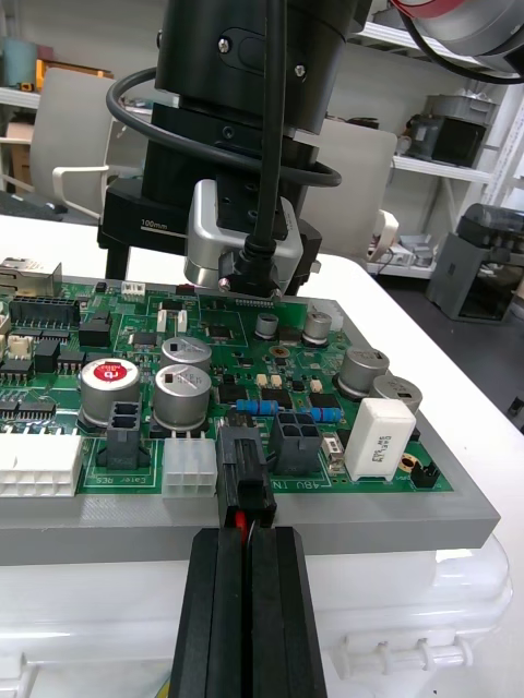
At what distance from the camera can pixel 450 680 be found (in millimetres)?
219

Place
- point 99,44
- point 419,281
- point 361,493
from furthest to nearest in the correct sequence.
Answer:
point 419,281 > point 99,44 > point 361,493

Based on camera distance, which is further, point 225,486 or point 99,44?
point 99,44

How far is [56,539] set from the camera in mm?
100

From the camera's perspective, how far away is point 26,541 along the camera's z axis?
0.098m

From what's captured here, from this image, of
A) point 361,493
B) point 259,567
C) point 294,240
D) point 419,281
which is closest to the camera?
point 259,567

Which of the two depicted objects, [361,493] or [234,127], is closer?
[361,493]

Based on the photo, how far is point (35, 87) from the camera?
84.59 inches

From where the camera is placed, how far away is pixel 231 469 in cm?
10.9

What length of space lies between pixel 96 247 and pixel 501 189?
292.0 centimetres

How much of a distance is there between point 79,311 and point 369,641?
0.167m

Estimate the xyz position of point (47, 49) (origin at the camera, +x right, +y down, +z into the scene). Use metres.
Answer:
(-1.086, -1.538, 2.181)

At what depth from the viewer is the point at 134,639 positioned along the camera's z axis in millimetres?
127

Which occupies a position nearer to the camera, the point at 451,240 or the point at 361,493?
the point at 361,493

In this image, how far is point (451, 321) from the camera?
8.597 feet

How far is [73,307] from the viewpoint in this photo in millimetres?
180

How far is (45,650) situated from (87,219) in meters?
1.642

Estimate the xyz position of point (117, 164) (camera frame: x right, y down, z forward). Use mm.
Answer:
(-793, -1033, 2395)

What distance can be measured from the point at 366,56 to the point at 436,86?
510 millimetres

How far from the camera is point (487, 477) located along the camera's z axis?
36.8 cm

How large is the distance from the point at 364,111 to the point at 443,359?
8.809 feet

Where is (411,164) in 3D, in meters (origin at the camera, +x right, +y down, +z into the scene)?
(0.922, -1.110, 2.572)

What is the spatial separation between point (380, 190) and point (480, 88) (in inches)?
59.86
